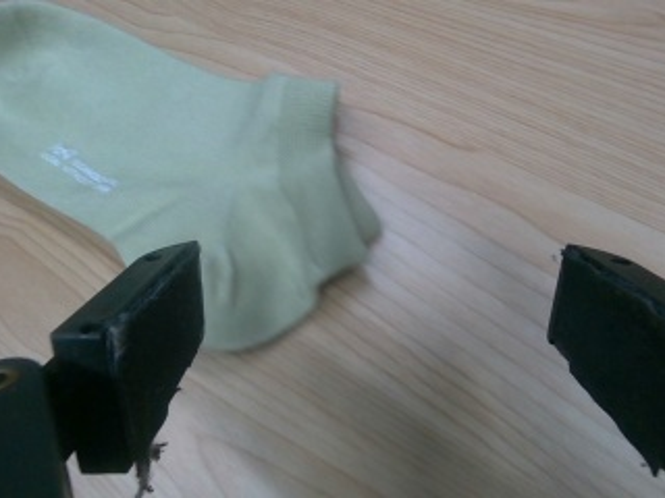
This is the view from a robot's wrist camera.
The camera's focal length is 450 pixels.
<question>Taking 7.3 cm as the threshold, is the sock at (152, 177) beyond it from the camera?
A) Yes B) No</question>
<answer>A</answer>
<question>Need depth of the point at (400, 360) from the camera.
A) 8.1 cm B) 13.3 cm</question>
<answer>B</answer>
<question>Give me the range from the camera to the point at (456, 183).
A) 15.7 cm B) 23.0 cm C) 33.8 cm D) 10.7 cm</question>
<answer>A</answer>
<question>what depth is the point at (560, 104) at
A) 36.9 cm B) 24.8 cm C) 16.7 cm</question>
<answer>C</answer>
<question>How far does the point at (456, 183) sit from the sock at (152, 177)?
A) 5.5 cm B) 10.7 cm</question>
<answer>B</answer>
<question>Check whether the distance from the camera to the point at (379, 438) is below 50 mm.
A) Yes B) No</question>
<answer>B</answer>
